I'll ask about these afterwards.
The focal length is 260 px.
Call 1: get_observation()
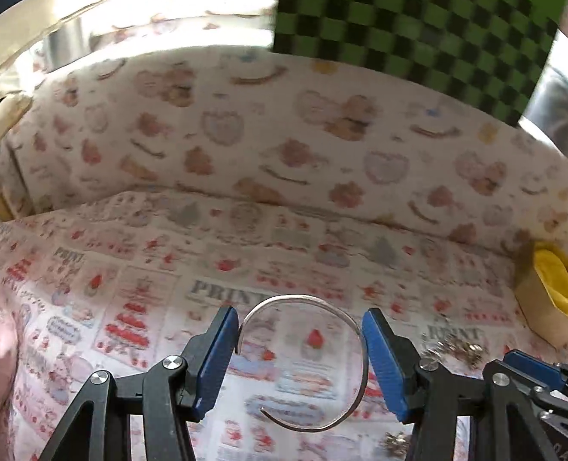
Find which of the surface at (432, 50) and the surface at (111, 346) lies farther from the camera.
the surface at (111, 346)
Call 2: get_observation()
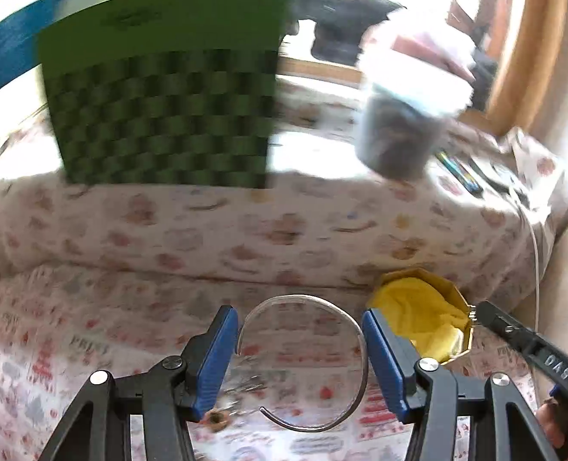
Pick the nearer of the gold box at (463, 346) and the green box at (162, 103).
the green box
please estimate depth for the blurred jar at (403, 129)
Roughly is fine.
19 cm
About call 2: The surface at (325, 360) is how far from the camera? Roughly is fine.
23 cm
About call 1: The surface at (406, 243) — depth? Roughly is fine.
22 cm
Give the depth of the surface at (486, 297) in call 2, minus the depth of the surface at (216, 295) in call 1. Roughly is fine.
11 cm
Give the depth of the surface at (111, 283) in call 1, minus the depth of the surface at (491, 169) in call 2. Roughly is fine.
-9 cm
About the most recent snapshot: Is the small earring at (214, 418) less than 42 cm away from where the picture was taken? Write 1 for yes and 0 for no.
1
